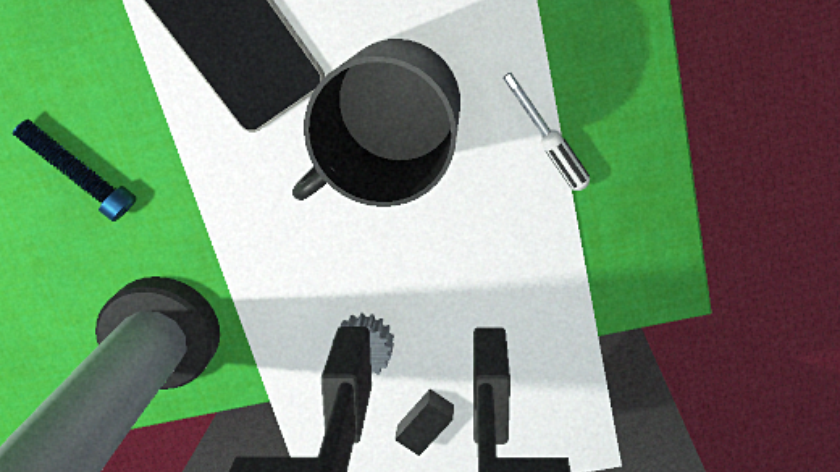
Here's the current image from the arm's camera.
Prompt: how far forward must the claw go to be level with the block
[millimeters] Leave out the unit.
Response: 340

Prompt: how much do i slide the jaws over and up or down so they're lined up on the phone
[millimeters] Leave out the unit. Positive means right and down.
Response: [-156, -40]

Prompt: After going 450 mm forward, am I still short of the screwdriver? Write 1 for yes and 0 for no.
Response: 0

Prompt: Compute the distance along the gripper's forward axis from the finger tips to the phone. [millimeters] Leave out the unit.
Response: 361

